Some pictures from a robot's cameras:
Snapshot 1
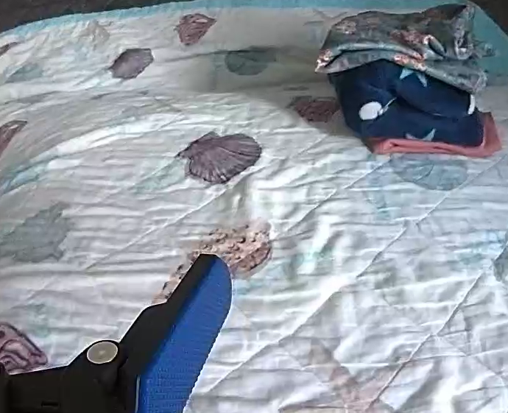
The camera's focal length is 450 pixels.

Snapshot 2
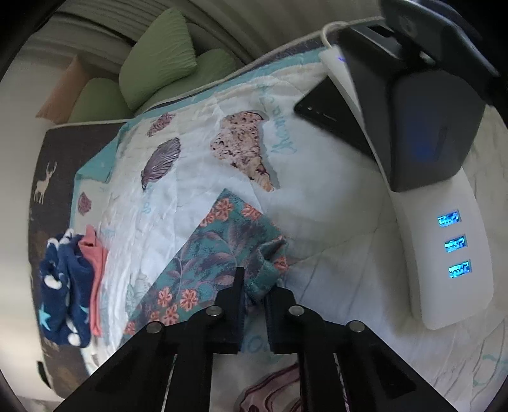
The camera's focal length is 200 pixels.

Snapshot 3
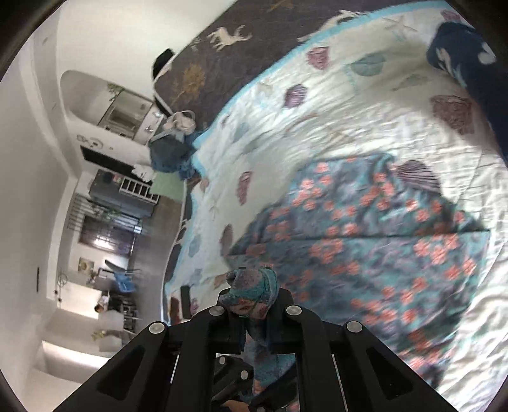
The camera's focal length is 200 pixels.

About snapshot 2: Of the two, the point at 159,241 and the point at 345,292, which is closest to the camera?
point at 345,292

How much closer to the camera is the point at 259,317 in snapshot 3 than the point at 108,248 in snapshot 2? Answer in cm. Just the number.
19.6

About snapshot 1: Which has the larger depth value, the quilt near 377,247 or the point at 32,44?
point at 32,44

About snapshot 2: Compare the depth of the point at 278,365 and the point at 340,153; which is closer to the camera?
point at 278,365

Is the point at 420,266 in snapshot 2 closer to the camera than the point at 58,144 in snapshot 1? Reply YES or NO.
YES

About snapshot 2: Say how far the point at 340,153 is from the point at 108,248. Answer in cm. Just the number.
36.8

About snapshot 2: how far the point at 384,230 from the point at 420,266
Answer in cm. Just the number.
3.4

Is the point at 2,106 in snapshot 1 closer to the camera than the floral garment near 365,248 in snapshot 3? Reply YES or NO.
NO

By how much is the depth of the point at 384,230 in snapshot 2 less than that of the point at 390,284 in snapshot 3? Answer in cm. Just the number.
8.4

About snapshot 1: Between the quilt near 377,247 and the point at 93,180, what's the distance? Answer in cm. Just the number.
32.8

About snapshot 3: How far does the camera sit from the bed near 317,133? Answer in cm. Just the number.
36.0

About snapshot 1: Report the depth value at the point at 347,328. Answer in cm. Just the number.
34.1

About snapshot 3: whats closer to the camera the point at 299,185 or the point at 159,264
point at 299,185

